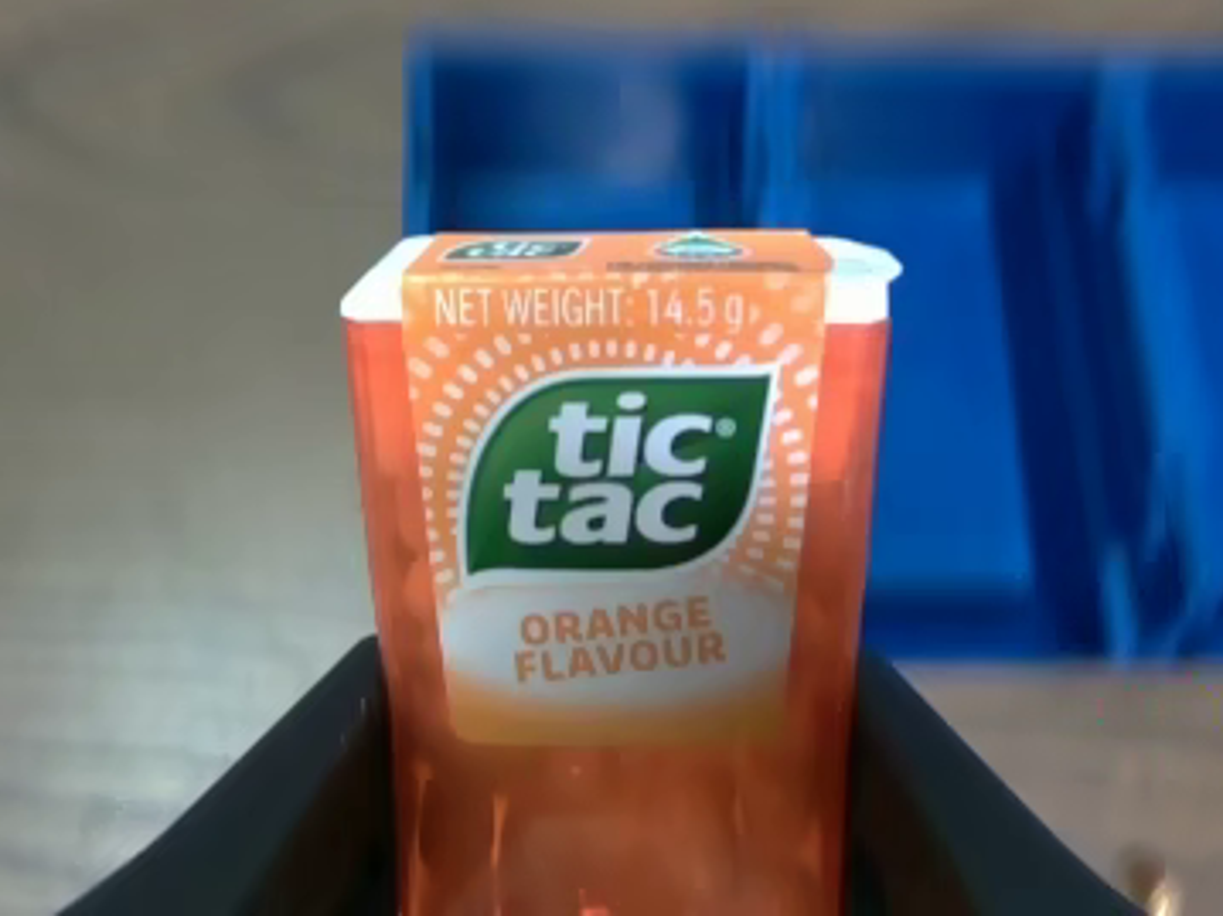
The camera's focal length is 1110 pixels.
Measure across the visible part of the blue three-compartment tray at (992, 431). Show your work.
Physical size ~ 17.2 cm
Endpoints: (986, 657), (1003, 51)
Apparent size = sqrt((1003 - 986)**2 + (657 - 51)**2) = 606 px
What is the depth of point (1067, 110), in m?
0.32
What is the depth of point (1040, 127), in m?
0.33
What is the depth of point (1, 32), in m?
0.38
